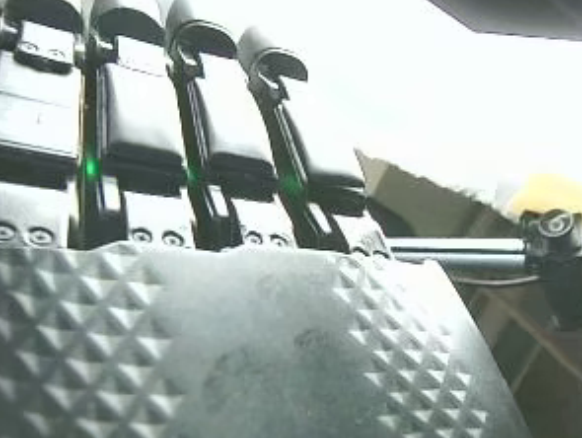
**Question:** Which of pixel <545, 212> or pixel <446, 133> is the shorter distance from the camera?
Options: pixel <446, 133> | pixel <545, 212>
**Answer:** pixel <545, 212>

**Question:** How far apart are pixel <490, 261> and pixel <527, 306> in real space, point to point?
Options: 2187 millimetres | 1198 millimetres | 3992 millimetres | 7287 millimetres
**Answer:** 2187 millimetres

**Question:** Please report the distance between the lens and pixel <535, 330>.
Options: 1762 millimetres | 2493 millimetres | 1245 millimetres | 880 millimetres
**Answer:** 2493 millimetres

**Question:** Kindly provide the distance between pixel <545, 212> and pixel <257, 0>.
Options: 956 millimetres | 1872 millimetres | 488 millimetres | 249 millimetres
**Answer:** 249 millimetres

